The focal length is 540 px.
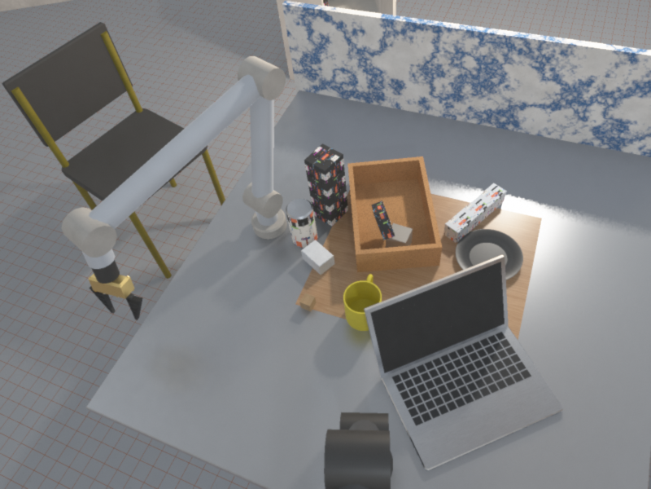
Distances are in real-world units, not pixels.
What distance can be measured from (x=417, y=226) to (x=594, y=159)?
0.536 meters

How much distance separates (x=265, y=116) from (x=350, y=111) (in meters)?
0.575

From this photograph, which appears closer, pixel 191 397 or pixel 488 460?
pixel 488 460

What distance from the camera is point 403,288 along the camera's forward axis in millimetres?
1269

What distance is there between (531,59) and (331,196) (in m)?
0.621

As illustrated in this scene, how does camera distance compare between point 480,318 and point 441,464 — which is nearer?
point 441,464

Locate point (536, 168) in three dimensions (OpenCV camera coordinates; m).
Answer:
(0.575, -0.207, 1.457)

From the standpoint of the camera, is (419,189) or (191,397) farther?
(419,189)

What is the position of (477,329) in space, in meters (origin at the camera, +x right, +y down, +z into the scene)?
(0.326, 0.183, 1.149)

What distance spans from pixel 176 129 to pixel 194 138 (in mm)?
1185

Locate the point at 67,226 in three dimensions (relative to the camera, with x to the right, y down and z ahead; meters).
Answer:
(-0.479, -0.034, 0.993)

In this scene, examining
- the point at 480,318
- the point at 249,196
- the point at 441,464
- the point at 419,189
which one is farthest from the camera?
the point at 419,189

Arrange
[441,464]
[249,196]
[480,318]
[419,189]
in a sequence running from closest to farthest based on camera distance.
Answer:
[441,464] < [480,318] < [249,196] < [419,189]

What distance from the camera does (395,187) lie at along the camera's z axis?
146.0cm

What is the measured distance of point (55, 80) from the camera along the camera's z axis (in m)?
1.905

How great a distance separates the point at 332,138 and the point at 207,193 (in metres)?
1.132

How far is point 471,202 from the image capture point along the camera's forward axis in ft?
4.432

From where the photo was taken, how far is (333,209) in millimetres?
1360

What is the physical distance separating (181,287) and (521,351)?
808mm

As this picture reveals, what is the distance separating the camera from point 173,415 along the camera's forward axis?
1.135 metres

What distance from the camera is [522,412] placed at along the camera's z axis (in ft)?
3.474

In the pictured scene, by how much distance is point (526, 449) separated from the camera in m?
1.029

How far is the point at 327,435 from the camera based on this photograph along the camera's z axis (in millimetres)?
665
